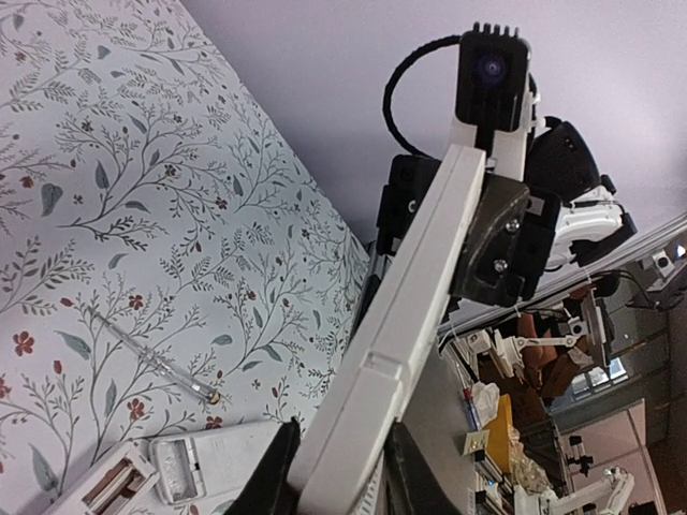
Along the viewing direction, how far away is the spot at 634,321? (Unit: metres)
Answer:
3.472
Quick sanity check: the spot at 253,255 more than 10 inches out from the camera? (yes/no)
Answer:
Yes
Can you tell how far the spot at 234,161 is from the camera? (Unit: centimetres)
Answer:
47.4
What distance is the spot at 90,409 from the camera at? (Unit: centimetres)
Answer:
19.7
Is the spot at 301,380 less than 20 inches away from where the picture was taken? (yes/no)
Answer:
Yes
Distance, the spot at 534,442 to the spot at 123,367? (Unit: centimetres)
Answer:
374.0
